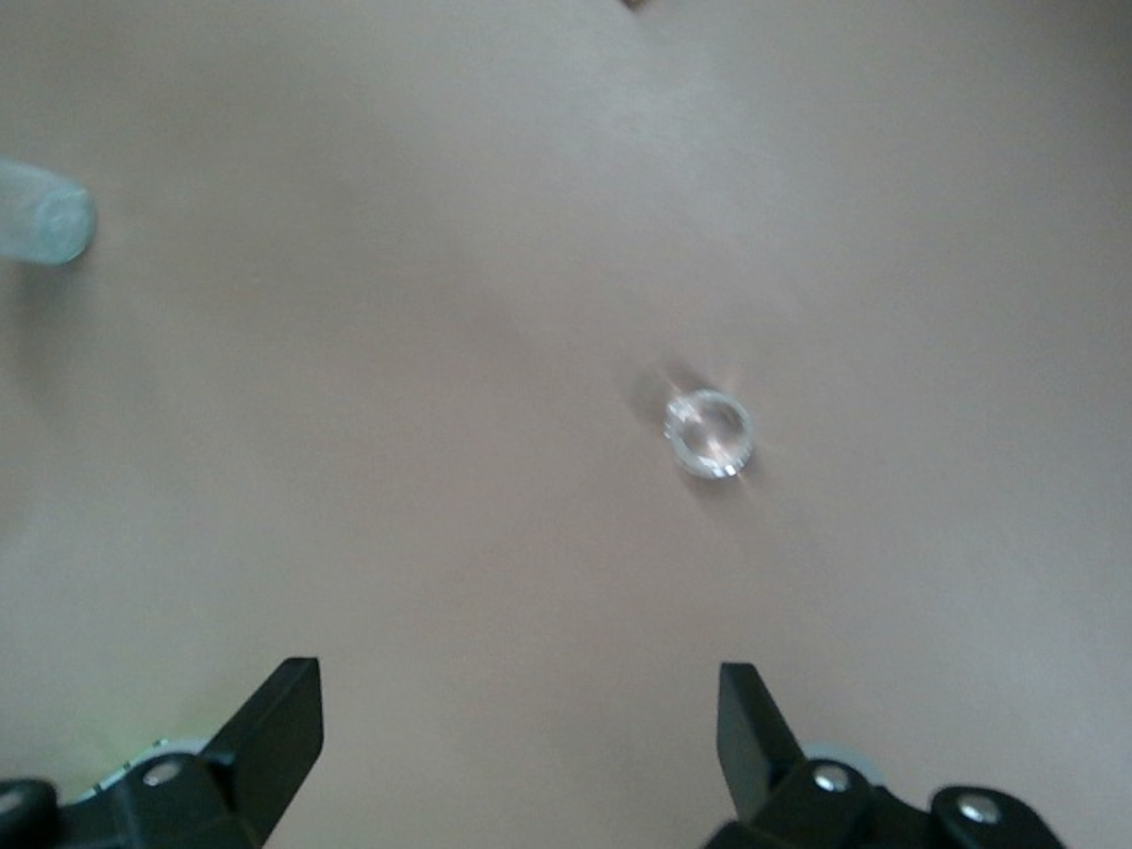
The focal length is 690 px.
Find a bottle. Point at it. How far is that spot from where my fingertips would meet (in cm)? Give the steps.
Where the fingertips would meet: at (525, 676), depth ≈ 16.4 cm
Bottle: at (45, 207), depth ≈ 52.3 cm
Forward = object depth - fingertip depth = 52.3 - 16.4 = 35.9 cm
Right of the fingertips ≈ -39.4 cm
Down from the fingertips ≈ -22.9 cm
Total distance = sqrt(forward^2 + right^2 + down^2) = sqrt(35.9^2 + (-39.4)^2 + (-22.9)^2) = 58.0 cm
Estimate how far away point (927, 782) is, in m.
0.425
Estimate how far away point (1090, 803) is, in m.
0.405
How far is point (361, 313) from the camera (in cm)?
50.5
